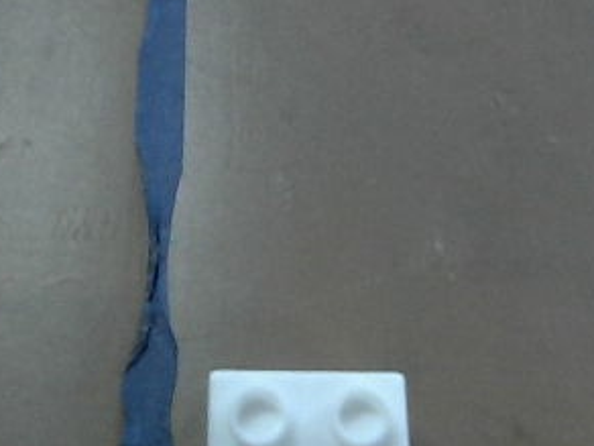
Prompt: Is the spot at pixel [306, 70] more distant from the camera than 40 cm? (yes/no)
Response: No

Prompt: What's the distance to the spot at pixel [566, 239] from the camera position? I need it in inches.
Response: About 7.4 in

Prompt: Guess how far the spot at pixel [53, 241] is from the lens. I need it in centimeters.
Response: About 18.1 cm

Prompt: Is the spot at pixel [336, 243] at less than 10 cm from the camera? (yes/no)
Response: No

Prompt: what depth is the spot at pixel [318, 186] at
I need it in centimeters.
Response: About 18.9 cm

